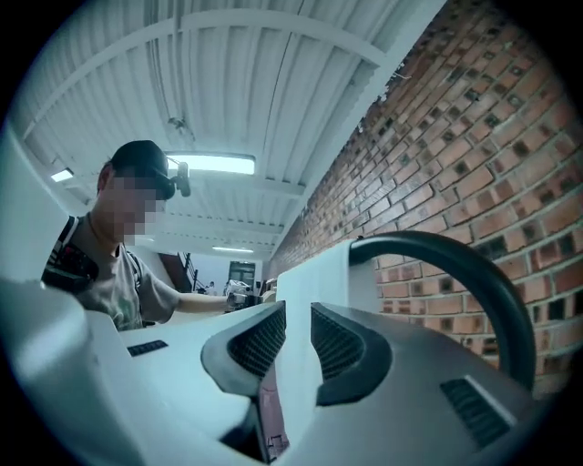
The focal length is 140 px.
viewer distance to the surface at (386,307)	45 centimetres
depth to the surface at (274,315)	9 centimetres
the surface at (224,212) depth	261 centimetres
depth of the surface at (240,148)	133 centimetres
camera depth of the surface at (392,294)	44 centimetres
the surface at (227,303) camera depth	48 centimetres
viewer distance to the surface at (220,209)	250 centimetres
